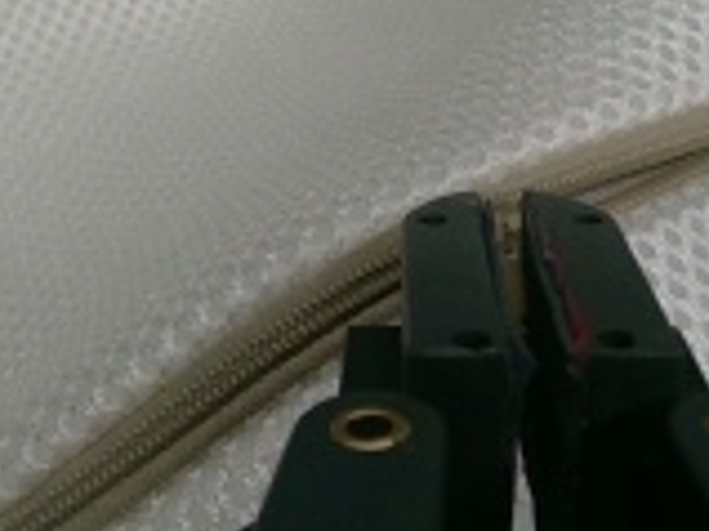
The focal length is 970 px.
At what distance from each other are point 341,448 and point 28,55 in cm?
18.2

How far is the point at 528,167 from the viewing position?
138 mm

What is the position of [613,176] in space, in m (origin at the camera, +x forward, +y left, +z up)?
(0.145, -0.040, 0.014)

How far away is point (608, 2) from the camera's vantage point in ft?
0.52

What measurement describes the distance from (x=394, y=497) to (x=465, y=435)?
0.01 meters

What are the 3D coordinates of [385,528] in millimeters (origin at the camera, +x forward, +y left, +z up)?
(64, -2, -17)

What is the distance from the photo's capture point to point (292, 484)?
2.71 inches

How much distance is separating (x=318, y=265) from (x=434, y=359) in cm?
5.3

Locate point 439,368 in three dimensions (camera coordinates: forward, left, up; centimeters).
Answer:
(8.0, -0.7, -0.8)

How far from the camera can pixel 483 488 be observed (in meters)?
0.08

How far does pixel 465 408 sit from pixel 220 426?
0.05 meters

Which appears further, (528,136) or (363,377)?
(528,136)

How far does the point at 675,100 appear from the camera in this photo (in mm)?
151

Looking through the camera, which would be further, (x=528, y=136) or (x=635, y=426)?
(x=528, y=136)

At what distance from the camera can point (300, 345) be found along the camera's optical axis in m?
0.13

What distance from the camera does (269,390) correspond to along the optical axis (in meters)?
0.13

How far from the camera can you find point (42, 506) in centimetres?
12.4

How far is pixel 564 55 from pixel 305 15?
0.10m

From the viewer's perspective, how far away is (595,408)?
7.7 cm

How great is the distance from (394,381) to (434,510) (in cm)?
2.2
